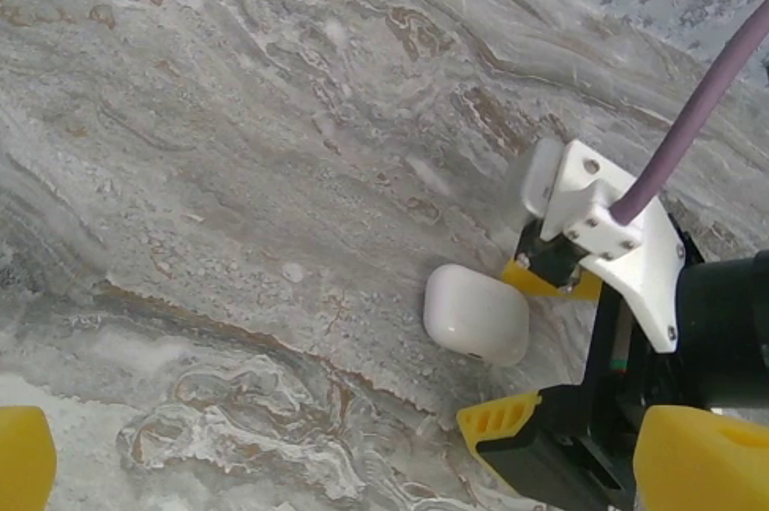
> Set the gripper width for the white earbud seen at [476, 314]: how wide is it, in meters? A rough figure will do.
Looks like 0.04 m.
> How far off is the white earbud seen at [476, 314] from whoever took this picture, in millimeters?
Close to 312 mm.
